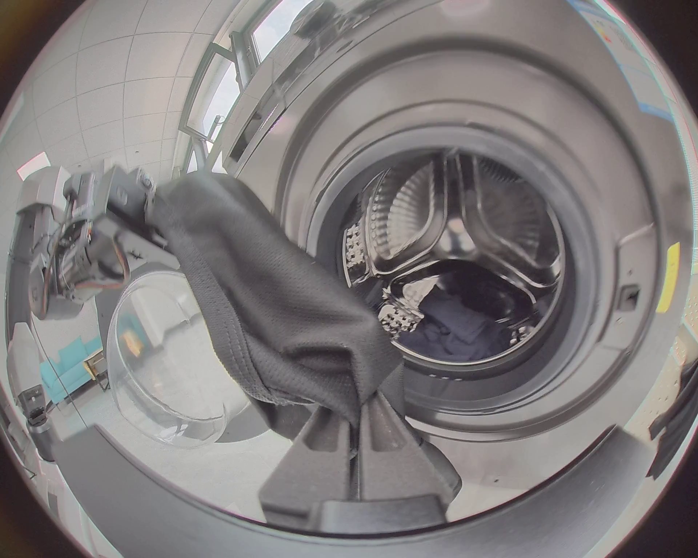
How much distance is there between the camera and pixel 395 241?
486 mm

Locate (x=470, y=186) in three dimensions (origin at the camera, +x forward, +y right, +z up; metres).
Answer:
(0.320, 0.246, 0.187)

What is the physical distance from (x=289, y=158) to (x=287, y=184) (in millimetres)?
34

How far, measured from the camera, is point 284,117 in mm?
172

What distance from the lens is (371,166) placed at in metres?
0.150

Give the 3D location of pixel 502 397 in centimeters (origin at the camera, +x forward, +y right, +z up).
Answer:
(15.5, 17.3, -13.5)

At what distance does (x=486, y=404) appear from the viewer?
17.1 cm

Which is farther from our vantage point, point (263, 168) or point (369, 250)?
point (369, 250)

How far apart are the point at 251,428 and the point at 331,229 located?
0.402m

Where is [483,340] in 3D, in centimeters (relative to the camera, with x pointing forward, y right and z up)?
(27.5, 23.1, -10.8)

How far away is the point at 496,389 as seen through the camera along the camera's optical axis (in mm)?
175

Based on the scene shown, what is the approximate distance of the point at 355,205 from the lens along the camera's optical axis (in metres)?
0.237

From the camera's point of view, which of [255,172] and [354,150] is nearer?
[354,150]

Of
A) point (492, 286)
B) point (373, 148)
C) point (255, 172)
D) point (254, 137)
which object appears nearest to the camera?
point (373, 148)

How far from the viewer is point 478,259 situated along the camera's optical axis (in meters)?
0.361

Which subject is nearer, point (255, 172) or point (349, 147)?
point (349, 147)

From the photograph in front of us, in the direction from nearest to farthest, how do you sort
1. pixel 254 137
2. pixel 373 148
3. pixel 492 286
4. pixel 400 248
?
pixel 373 148, pixel 254 137, pixel 492 286, pixel 400 248

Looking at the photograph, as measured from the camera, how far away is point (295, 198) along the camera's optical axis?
22.7 centimetres

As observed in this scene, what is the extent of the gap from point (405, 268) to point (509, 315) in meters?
0.289

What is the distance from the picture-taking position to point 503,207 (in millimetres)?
299

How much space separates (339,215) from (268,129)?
5.95 inches

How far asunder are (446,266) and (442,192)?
169 millimetres

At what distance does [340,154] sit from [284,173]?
8.7 centimetres
